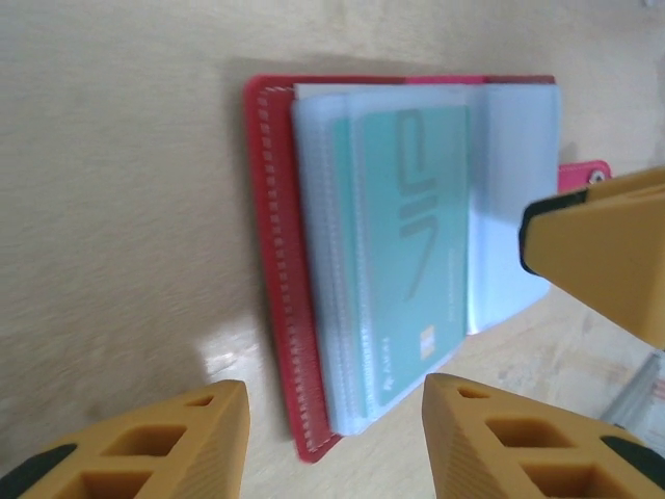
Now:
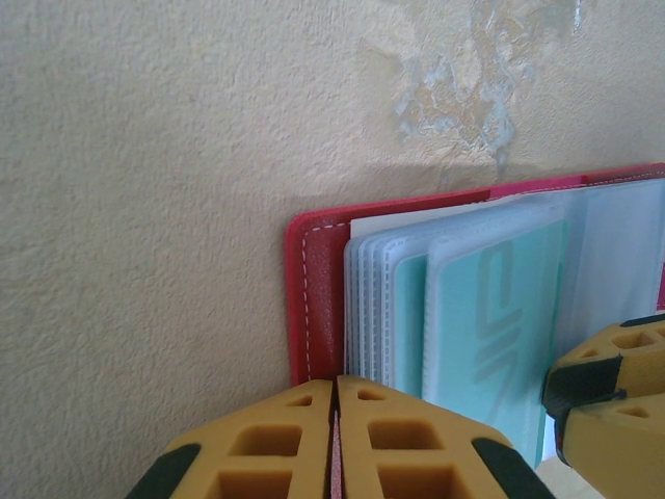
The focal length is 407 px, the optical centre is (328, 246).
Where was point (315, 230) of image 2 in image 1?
moved
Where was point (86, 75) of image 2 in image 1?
out of view
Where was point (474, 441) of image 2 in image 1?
on the gripper
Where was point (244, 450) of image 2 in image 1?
on the gripper
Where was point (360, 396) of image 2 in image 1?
on the gripper
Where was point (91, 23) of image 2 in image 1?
out of view
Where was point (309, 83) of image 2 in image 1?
out of view
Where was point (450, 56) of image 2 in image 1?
out of view
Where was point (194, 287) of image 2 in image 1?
[65, 25]
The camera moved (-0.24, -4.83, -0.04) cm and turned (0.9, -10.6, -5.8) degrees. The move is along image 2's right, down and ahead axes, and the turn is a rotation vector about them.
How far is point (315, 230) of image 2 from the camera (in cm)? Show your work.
In image 1: it moved, so can't triangulate
Depth by eye: about 8.4 cm
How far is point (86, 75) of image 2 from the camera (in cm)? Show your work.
In image 1: out of view, so can't triangulate
Depth by eye: about 6.1 cm
